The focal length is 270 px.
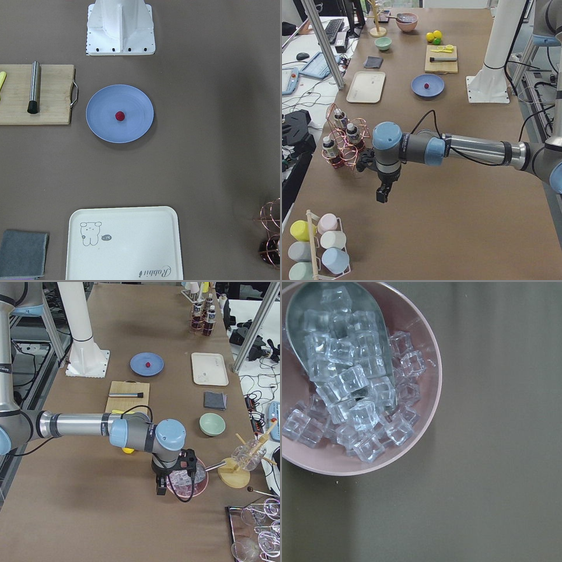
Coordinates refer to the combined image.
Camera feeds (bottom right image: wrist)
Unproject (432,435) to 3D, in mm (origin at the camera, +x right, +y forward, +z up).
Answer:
(15, 367, -19)

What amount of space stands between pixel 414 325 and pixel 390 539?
278 millimetres

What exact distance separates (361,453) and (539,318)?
296 millimetres

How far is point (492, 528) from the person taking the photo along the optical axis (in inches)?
14.88

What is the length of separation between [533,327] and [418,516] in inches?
11.87

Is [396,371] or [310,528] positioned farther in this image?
[310,528]

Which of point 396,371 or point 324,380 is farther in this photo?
point 396,371

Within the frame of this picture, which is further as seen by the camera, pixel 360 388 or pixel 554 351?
pixel 554 351

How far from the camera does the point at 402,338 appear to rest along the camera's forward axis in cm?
31.0

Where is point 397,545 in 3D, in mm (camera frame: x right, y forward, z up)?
(-33, 369, -170)

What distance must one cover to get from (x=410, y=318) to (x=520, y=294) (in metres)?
0.180

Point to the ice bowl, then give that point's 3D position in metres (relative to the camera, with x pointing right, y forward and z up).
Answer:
[416, 428], at (-0.006, 0.289, -0.007)

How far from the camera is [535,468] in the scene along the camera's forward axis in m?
0.380

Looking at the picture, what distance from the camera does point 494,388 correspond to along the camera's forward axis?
0.371m

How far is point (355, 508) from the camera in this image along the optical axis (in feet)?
1.192

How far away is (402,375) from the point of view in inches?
12.36

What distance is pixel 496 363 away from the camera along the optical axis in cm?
37.0

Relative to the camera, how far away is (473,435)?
14.62 inches
